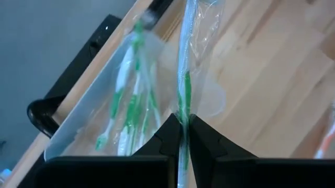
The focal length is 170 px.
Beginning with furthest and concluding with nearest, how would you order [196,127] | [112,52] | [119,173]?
[112,52] > [196,127] > [119,173]

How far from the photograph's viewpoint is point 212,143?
0.068 meters

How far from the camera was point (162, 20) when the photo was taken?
0.264 m

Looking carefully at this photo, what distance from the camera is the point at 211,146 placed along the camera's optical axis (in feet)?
0.214

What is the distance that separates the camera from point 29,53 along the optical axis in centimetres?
105.9

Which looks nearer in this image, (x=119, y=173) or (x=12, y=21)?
(x=119, y=173)

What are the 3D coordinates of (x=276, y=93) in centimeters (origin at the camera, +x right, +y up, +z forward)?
(18.2, 0.3, 28.4)

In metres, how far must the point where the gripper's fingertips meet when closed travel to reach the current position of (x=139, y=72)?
0.150

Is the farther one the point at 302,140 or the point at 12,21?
the point at 12,21

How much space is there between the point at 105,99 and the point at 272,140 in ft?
0.942

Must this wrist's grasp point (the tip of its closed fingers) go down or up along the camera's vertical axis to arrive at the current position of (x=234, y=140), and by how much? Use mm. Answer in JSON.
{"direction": "down", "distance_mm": 57}

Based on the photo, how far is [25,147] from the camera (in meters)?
1.104

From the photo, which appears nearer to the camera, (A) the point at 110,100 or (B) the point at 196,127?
(B) the point at 196,127

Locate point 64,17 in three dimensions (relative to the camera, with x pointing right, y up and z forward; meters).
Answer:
(-0.654, 0.492, 1.055)

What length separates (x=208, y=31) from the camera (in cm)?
25.8

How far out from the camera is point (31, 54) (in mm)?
1060

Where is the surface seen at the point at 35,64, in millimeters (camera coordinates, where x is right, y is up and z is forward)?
(-848, 194, 1067)

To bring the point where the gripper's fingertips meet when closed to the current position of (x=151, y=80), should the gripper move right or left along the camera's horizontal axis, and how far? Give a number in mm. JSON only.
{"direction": "left", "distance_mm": 35}

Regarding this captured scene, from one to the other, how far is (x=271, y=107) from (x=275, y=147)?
72 millimetres

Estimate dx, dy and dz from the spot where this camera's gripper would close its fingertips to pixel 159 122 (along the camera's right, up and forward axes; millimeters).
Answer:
(-24, -23, 153)

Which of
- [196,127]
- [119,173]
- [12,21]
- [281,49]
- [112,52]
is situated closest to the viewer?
[119,173]

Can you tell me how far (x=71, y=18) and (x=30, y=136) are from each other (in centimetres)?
81.8

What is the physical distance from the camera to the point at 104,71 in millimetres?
248

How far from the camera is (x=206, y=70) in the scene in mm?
271

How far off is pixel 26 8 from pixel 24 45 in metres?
0.226

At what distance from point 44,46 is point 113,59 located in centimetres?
111.1

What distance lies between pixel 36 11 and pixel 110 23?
82.1cm
